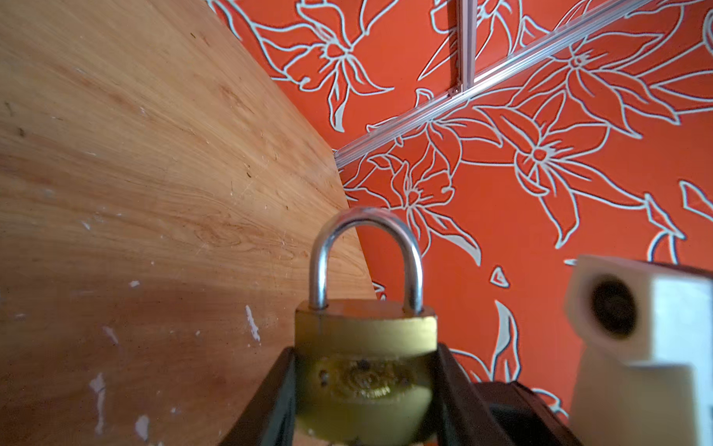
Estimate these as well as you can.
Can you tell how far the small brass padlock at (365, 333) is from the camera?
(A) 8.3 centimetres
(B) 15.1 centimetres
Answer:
A
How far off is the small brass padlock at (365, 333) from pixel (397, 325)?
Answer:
1.0 centimetres
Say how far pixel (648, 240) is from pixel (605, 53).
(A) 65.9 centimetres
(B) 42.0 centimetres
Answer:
B
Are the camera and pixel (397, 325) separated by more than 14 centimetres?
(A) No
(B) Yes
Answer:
A
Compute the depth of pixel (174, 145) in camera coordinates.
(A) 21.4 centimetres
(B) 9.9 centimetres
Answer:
A
